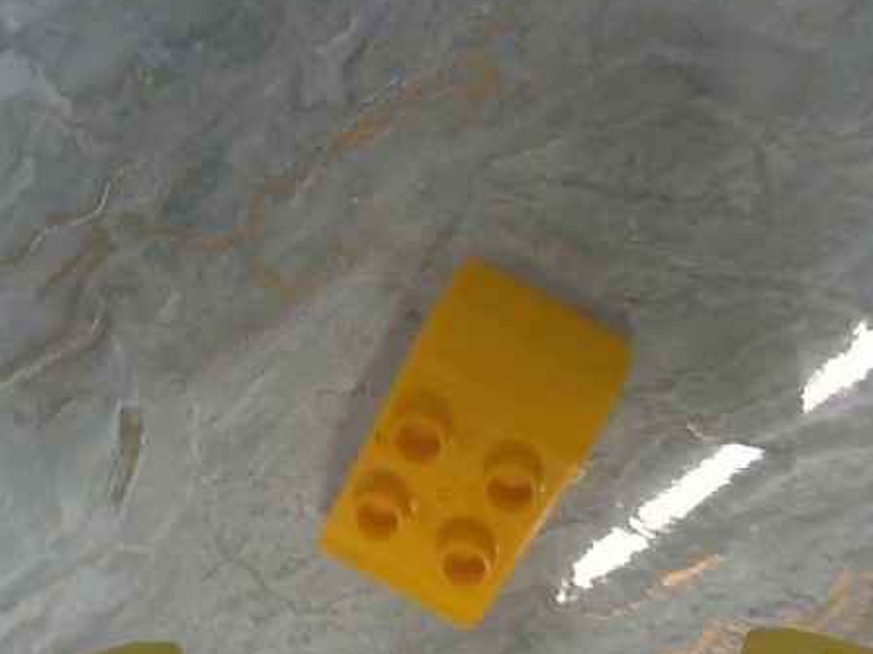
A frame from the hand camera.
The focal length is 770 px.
From the camera, how far is the single yellow sloped brick?
4.7 inches.
How wide is the single yellow sloped brick from the gripper's point of view?
1.2 inches.
From the image, estimate how long the single yellow sloped brick really is.
2.3 inches.
